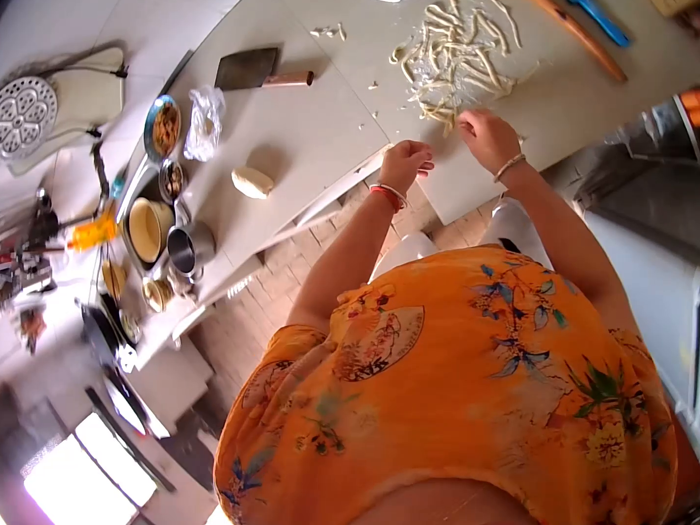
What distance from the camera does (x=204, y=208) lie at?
30.32 inches

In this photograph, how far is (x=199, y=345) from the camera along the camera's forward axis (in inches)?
98.64

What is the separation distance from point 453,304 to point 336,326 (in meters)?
0.106

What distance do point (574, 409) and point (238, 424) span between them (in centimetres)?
25.2

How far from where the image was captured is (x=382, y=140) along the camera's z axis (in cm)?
54.0

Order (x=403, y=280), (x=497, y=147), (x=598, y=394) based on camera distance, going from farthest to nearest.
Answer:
(x=497, y=147)
(x=403, y=280)
(x=598, y=394)

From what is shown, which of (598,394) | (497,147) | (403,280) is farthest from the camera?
(497,147)

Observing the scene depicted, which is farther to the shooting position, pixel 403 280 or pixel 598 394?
pixel 403 280

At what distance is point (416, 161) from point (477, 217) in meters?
0.864

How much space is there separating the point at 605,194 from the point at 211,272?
51.75 inches

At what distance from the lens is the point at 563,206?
1.039 feet

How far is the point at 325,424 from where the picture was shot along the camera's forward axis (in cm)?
18.4

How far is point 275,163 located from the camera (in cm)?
64.0

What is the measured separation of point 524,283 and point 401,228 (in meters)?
1.072

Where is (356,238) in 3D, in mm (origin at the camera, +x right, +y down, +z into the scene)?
(9, -34, 430)

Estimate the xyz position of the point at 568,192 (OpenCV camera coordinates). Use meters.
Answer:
(0.906, -0.307, 1.002)

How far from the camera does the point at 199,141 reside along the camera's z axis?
2.086ft

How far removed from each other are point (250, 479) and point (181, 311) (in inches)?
37.85

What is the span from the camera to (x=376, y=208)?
16.89 inches

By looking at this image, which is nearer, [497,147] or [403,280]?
[403,280]

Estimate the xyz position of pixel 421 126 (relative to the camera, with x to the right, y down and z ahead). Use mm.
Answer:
(125, -250, 501)

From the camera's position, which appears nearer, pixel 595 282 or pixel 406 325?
pixel 406 325

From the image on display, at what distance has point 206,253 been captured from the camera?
2.622 ft
